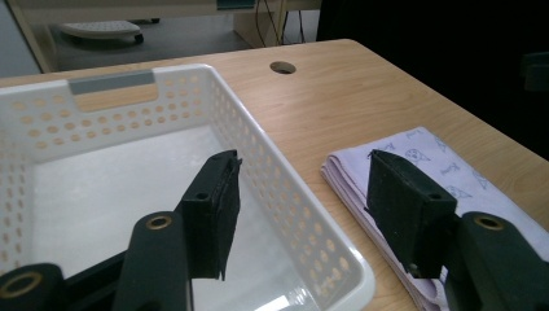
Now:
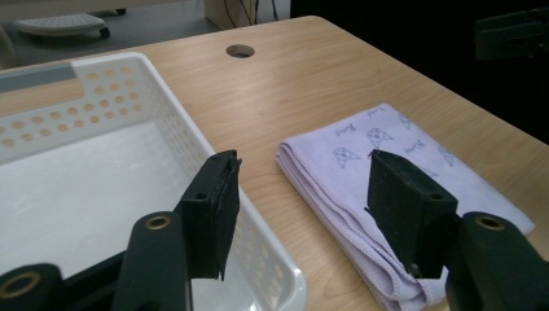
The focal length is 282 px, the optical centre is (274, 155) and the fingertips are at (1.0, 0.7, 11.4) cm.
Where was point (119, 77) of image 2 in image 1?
[189, 84]
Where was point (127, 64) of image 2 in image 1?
[198, 73]
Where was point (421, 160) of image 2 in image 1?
[456, 181]
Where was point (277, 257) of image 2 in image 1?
[345, 250]
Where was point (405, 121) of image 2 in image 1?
[441, 144]
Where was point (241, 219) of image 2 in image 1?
[304, 216]
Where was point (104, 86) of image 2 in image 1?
[175, 91]
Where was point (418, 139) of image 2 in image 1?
[453, 162]
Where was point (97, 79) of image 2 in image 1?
[171, 85]
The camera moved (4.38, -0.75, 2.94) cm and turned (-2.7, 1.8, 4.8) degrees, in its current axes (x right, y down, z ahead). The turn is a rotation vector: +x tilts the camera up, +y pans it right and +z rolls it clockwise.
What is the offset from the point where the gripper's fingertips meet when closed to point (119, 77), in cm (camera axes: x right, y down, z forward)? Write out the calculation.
Match in image 1: (189, 84)
Lens distortion: small
With the camera's turn undone = (189, 84) rotated by (2.7, -1.8, -4.8) degrees = (172, 77)
Parallax in x = 172 - 119 = 53 px
Pixels from centre = 172 - 274 = -102 px
Depth = (focal length * move right - pixels from centre * move ahead) / parallax = (282 * 4.38 - (-102) * 2.94) / 53 = (1235.16 - (-299.88)) / 53 = 1535.04 / 53 = 29.0 cm
Right of the camera: about -16.1 cm
Down from the camera: about -8.2 cm
Offset = (right, down, depth) - fingertips = (-16.1, -8.2, 29.0) - (1.0, 0.7, 11.4) = (-17.1, -8.9, 17.6) cm
Between the fingers? no
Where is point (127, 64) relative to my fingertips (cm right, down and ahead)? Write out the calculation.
Match in image 1: (198, 73)
Lens distortion: small
With the camera's turn undone = (198, 73) rotated by (2.7, -1.8, -4.8) degrees = (180, 65)
Parallax in x = 180 - 127 = 53 px
Pixels from centre = 180 - 274 = -94 px
Depth = (focal length * move right - pixels from centre * move ahead) / parallax = (282 * 4.38 - (-94) * 2.94) / 53 = (1235.16 - (-276.36)) / 53 = 1511.52 / 53 = 28.5 cm
Right of the camera: about -15.0 cm
Down from the camera: about -9.3 cm
Offset = (right, down, depth) - fingertips = (-15.0, -9.3, 28.5) - (1.0, 0.7, 11.4) = (-16.0, -10.0, 17.1) cm
Between the fingers? no
